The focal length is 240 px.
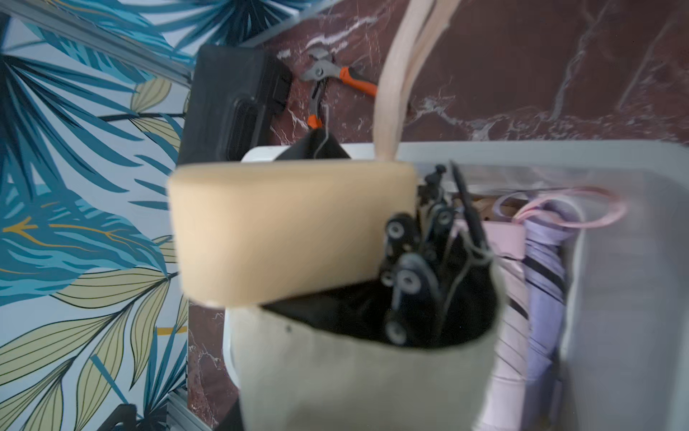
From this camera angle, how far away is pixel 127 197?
0.524m

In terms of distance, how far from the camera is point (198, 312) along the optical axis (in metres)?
0.533

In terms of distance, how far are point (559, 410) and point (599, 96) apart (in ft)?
0.788

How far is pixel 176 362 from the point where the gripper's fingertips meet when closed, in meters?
0.728

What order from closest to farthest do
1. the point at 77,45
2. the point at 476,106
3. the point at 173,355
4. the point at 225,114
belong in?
the point at 476,106 → the point at 225,114 → the point at 77,45 → the point at 173,355

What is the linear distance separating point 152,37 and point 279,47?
0.962 ft

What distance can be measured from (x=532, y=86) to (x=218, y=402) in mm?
691

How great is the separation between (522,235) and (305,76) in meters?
0.339

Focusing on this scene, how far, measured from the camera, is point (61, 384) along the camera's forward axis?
17.49 inches

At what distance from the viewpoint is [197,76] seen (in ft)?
1.397

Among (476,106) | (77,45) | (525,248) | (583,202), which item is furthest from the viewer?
(77,45)

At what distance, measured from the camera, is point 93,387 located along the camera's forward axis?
0.482 metres

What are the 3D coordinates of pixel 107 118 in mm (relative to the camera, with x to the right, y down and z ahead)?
(-475, -179, 497)

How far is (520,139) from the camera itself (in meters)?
0.237

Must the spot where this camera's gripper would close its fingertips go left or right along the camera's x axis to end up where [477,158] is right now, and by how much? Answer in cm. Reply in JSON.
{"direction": "right", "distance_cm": 7.4}

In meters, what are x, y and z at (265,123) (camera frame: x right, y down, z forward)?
(-0.114, -0.129, 0.377)

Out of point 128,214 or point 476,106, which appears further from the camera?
point 128,214

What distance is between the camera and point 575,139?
217 millimetres

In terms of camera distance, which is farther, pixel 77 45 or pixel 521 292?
pixel 77 45

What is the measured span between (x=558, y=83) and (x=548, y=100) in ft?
0.048

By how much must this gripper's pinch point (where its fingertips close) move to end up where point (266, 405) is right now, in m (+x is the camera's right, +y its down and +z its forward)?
(-0.019, -0.005, -0.034)

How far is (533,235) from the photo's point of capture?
184 mm

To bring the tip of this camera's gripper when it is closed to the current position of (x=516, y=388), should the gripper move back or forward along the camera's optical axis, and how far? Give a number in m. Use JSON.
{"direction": "forward", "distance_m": 0.065}

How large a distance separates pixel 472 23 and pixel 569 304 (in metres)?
0.269

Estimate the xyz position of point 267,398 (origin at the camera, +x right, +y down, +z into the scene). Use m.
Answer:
(-0.018, 0.044, 0.062)

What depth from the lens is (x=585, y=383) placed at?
15.6 cm

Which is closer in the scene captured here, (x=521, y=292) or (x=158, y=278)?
(x=521, y=292)
